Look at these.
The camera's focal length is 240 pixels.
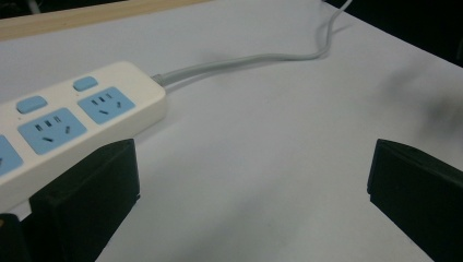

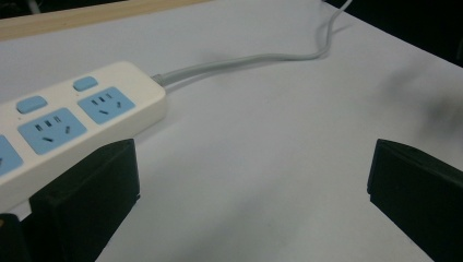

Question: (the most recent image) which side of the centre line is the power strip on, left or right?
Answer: Left

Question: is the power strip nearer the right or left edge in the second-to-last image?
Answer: Left

